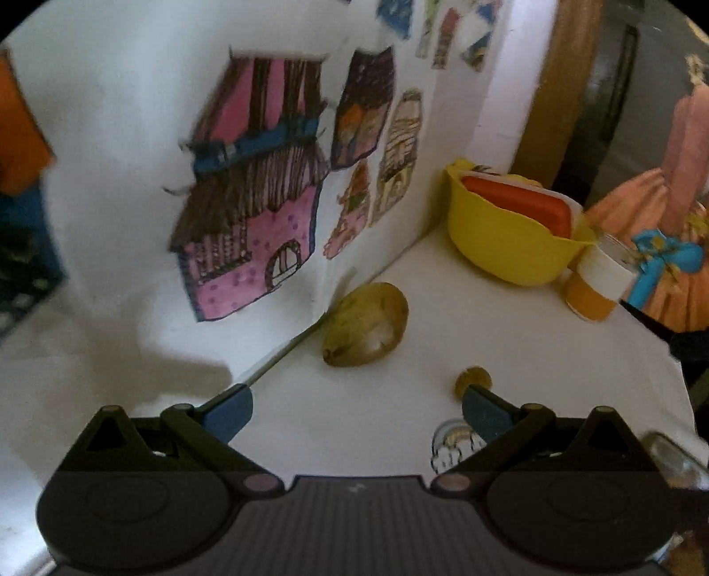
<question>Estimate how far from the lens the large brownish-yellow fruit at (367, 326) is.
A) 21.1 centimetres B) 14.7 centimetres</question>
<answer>A) 21.1 centimetres</answer>
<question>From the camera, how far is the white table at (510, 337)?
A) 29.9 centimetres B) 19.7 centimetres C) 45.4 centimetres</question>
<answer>A) 29.9 centimetres</answer>
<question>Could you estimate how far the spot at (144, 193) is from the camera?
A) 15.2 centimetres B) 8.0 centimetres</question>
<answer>B) 8.0 centimetres</answer>
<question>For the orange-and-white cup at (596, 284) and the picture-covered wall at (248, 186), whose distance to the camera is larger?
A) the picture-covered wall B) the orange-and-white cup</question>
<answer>B) the orange-and-white cup</answer>
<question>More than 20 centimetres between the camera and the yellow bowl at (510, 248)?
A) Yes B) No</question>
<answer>A) Yes</answer>
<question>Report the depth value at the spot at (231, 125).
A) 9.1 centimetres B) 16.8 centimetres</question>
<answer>A) 9.1 centimetres</answer>
